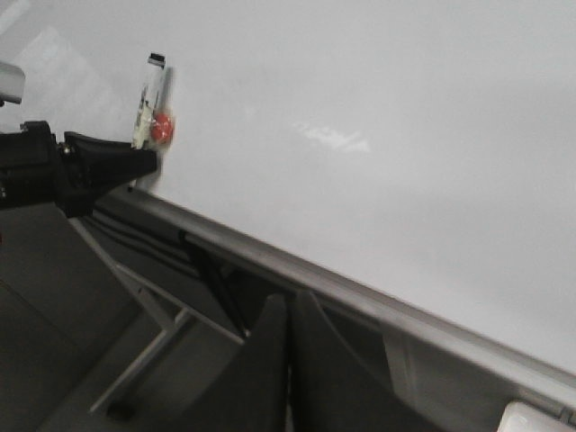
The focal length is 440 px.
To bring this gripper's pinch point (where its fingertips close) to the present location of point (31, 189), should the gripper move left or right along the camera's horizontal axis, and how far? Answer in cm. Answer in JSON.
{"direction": "left", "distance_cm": 20.1}

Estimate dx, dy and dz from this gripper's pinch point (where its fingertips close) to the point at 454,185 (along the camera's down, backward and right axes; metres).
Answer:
(-0.044, -0.143, 0.095)

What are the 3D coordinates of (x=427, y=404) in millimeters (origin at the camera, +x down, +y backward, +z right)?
(219, -493, 151)

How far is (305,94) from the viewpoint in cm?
31.9

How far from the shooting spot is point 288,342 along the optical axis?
0.296 ft

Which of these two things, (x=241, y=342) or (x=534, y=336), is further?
(x=241, y=342)

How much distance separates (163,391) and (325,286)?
1120 millimetres

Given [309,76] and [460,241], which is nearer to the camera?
[460,241]

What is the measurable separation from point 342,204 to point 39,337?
45.91 inches

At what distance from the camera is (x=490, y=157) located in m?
0.246

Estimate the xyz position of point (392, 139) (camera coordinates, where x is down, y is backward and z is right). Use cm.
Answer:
(-4.2, -28.1, 6.4)

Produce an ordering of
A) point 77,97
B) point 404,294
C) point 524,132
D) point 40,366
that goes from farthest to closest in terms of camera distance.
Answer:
1. point 40,366
2. point 77,97
3. point 404,294
4. point 524,132

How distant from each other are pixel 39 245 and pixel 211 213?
0.878 metres

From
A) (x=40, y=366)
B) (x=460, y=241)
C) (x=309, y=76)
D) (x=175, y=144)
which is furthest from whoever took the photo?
(x=40, y=366)

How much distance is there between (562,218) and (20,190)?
363 millimetres

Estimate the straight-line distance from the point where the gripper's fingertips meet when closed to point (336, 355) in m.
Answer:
0.037

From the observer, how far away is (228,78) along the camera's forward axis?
366 millimetres

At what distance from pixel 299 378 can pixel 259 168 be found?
0.276 m

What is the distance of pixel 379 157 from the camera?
28.8cm

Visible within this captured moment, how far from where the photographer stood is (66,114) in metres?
0.537

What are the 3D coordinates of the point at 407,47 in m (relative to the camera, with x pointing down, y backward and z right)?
(-0.097, -0.270, 0.071)

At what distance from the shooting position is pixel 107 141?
391mm

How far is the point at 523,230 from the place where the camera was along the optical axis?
9.41 inches

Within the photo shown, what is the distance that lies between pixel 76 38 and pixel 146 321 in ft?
3.429

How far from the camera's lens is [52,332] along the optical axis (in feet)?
3.932

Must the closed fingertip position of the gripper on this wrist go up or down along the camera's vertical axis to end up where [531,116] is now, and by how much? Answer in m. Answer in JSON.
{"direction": "up", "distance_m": 0.079}

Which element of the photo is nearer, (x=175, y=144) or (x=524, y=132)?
(x=524, y=132)
